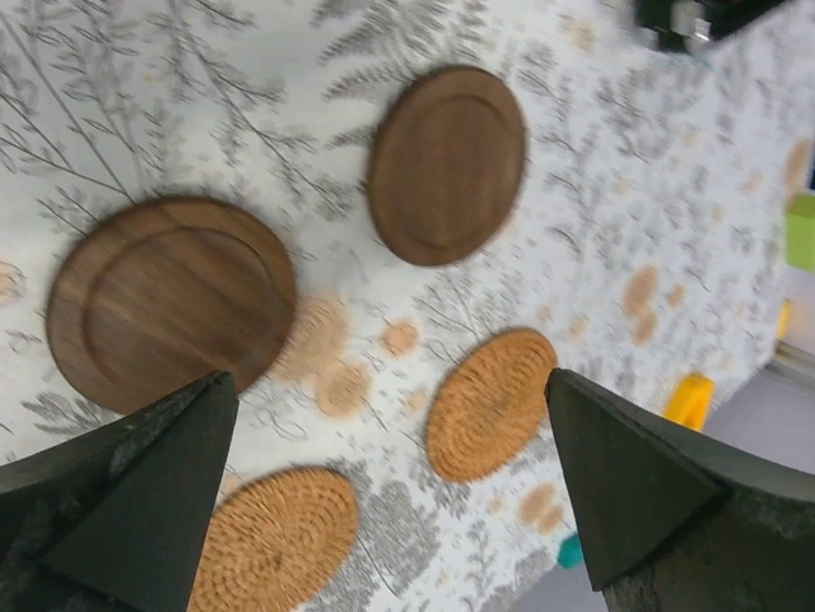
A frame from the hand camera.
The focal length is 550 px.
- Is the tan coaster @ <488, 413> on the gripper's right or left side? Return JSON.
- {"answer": "right"}
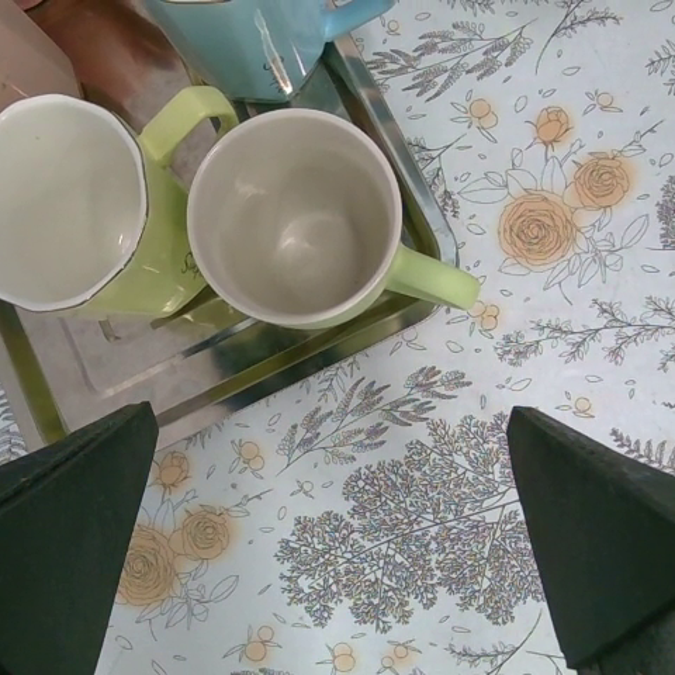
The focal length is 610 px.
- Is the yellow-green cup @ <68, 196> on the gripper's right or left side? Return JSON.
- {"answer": "left"}
